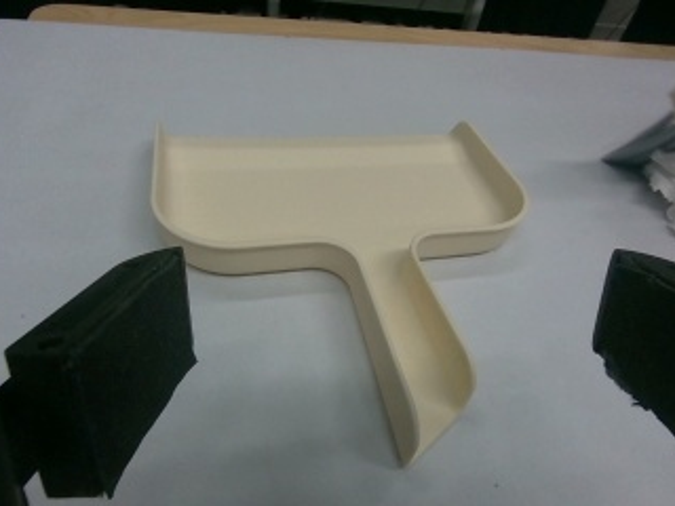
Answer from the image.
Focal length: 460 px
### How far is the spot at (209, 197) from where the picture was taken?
Approximately 216 millimetres

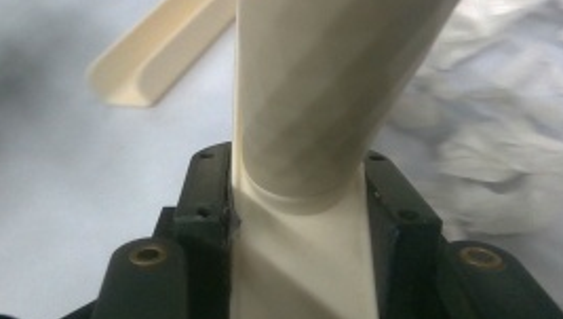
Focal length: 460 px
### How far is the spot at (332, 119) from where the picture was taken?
Approximately 61 millimetres

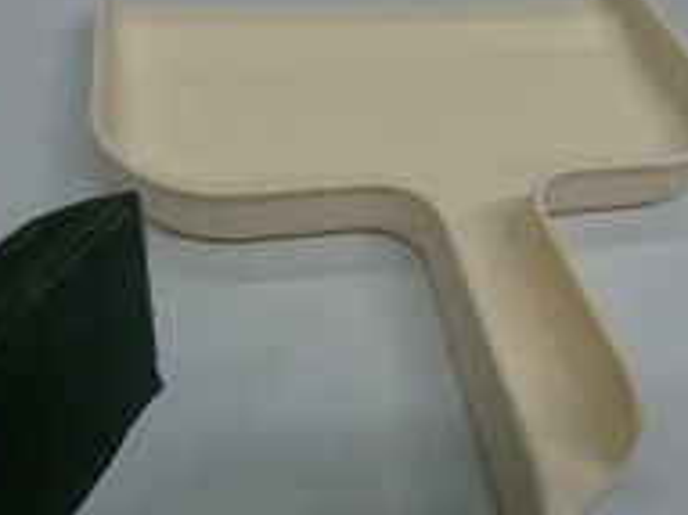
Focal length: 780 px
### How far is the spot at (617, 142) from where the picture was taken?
Approximately 224 millimetres

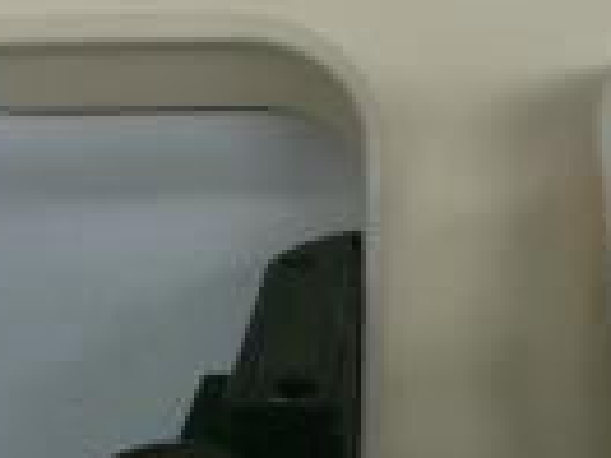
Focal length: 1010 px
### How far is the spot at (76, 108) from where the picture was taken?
Approximately 122 millimetres

